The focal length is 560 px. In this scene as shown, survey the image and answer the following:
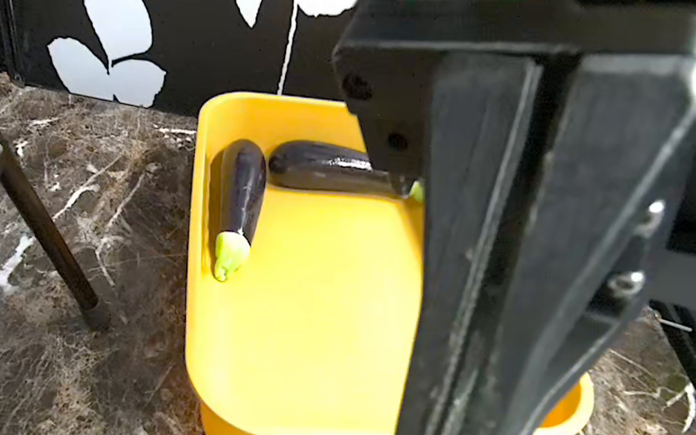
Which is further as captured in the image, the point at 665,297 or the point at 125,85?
the point at 125,85

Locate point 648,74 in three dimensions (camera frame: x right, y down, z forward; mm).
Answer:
(47, -20, 98)

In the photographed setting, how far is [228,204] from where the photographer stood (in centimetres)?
47.7

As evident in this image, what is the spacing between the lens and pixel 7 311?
37.9 centimetres

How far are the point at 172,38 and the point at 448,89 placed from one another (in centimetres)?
63.3

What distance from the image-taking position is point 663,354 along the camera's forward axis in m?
0.50

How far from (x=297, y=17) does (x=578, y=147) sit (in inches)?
23.98

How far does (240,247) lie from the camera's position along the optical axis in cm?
45.2

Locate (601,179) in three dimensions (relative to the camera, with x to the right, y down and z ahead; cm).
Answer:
(4.1, -0.5, 9.8)

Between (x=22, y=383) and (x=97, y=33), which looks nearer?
(x=22, y=383)

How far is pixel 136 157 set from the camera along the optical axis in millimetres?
560

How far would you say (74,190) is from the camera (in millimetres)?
500

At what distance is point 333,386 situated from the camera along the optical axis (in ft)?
1.28

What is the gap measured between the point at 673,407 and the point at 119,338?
17.05 inches

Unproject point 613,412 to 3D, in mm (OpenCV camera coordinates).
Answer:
(202, 143, 438)

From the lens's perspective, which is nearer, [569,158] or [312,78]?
[569,158]

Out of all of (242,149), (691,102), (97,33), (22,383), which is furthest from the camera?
(97,33)

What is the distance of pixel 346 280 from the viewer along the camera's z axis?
1.581ft

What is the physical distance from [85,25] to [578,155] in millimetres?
697

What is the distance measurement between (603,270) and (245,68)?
0.65 m

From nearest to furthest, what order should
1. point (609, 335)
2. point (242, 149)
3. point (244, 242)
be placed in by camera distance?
point (609, 335)
point (244, 242)
point (242, 149)

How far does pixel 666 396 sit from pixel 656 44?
0.45 metres

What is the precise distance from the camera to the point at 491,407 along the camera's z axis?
0.311ft
